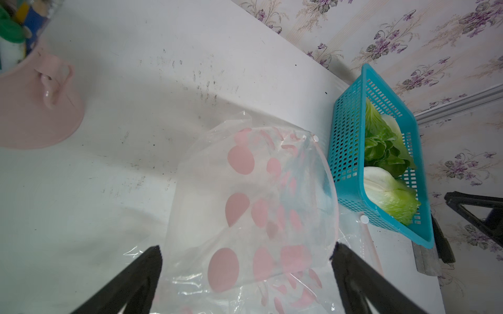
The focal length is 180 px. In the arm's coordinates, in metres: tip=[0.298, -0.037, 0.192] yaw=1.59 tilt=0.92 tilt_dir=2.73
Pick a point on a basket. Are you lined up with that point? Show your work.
Basket: at (341, 142)
Going straight down, the gripper lands at: (187, 234)
Gap right in the image ~ 0.319 m
Gap up in the image ~ 0.176 m
Image right, in the arm's axes = (cos(yaw), sin(yaw)) = (cos(1.59), sin(1.59)) = (-0.019, 1.000)
Image up, in the arm's axes = (-sin(yaw), cos(yaw)) = (-1.000, -0.019)
Move = gap right * image right + gap up * image up = 0.319 * (-0.019, 1.000) + 0.176 * (-1.000, -0.019) = (-0.182, 0.316) m
Target = tip + move = (0.298, -0.037) + (-0.182, 0.316) = (0.116, 0.279) m
Length of the move = sqrt((-0.182)**2 + 0.316**2) = 0.365 m
Lined up (within 0.02 m)? 0.365 >= 0.02, so no
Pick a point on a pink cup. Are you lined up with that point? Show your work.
Pink cup: at (40, 102)
Going straight down, the gripper lands at: (187, 234)
Gap right in the image ~ -0.147 m
Gap up in the image ~ 0.108 m
Image right, in the arm's axes = (cos(yaw), sin(yaw)) = (cos(1.59), sin(1.59)) = (-0.019, 1.000)
Image up, in the arm's axes = (-sin(yaw), cos(yaw)) = (-1.000, -0.019)
Move = gap right * image right + gap up * image up = -0.147 * (-0.019, 1.000) + 0.108 * (-1.000, -0.019) = (-0.105, -0.149) m
Target = tip + move = (0.298, -0.037) + (-0.105, -0.149) = (0.193, -0.186) m
Length of the move = sqrt((-0.105)**2 + (-0.149)**2) = 0.182 m
Lined up (within 0.02 m)? 0.182 >= 0.02, so no
